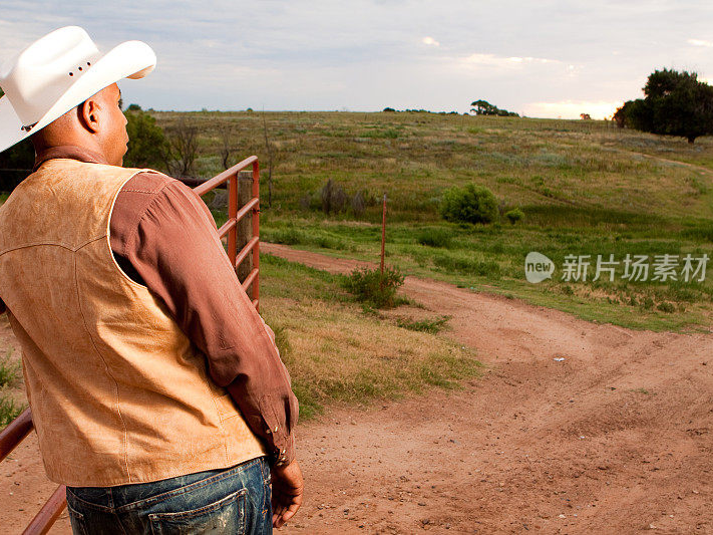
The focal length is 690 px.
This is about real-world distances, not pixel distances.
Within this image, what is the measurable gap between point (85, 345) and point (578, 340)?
8.11m

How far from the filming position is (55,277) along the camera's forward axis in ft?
4.75

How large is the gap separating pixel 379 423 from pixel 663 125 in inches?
2117

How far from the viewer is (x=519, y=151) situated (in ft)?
147

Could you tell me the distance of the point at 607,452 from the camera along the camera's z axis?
523 cm

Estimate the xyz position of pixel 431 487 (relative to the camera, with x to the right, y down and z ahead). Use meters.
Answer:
(0.49, 1.42, 4.45)

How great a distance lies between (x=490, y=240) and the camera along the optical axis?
18.4 metres

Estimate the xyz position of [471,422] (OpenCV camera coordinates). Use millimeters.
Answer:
(968, 1296, 5793)

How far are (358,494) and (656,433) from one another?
9.37ft

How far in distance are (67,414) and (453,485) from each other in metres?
3.44

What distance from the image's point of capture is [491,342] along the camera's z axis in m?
8.42

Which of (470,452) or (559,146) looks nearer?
(470,452)

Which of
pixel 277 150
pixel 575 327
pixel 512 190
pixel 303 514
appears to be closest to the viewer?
pixel 303 514

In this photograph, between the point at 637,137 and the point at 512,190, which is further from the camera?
the point at 637,137

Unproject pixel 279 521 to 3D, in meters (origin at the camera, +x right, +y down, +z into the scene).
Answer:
(-0.22, 0.72, 1.95)

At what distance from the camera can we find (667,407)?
6388mm

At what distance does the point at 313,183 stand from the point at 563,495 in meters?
25.2

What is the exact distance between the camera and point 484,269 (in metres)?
13.7

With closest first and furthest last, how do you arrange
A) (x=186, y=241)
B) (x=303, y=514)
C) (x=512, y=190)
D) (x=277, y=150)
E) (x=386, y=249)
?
(x=186, y=241) < (x=303, y=514) < (x=386, y=249) < (x=512, y=190) < (x=277, y=150)

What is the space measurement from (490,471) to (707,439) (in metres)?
2.06

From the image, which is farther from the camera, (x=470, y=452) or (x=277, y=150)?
(x=277, y=150)

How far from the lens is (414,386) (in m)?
6.37

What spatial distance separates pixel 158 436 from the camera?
1490 mm
